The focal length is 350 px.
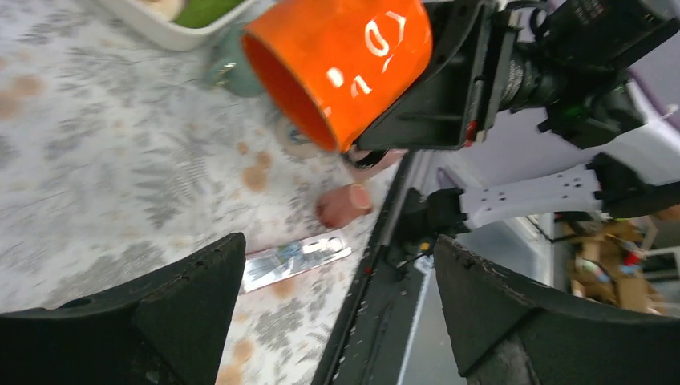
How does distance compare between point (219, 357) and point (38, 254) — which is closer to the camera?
point (219, 357)

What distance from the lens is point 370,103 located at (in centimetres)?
20.0

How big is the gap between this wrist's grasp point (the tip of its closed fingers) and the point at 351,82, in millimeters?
88

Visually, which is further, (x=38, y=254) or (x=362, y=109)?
(x=38, y=254)

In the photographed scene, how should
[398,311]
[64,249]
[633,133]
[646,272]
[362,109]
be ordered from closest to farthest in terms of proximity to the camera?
[362,109] → [633,133] → [64,249] → [398,311] → [646,272]

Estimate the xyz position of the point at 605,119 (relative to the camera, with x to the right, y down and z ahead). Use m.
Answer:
(0.230, -0.067, 0.297)

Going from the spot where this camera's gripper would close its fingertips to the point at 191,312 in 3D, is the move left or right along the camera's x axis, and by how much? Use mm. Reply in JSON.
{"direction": "left", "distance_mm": 41}

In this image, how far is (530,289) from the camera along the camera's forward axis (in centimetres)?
8.5

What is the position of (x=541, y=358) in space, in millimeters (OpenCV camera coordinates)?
(39, 32, 67)

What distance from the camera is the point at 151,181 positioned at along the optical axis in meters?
0.47

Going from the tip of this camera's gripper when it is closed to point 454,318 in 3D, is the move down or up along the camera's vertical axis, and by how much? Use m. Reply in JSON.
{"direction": "down", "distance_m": 0.024}

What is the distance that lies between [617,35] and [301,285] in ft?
1.55

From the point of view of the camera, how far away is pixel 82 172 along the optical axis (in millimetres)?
423

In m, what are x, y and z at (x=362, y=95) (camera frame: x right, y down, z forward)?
(0.011, -0.056, 0.191)

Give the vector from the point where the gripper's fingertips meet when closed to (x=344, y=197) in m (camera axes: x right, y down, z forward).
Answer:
(0.007, -0.016, 0.413)

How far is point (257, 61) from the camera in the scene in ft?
0.72

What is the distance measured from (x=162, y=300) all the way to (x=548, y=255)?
1.18 m

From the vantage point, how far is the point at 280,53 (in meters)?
0.17

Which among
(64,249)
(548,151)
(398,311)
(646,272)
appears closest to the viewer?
(64,249)

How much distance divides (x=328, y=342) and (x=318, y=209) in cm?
21.8

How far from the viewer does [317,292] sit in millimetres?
557

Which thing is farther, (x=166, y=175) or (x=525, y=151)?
(x=525, y=151)

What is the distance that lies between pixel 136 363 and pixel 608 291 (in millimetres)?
3704

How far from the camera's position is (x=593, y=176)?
501 mm

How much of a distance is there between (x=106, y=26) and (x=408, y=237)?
607 mm

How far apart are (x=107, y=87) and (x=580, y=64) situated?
552 millimetres

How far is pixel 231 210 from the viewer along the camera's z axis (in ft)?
1.70
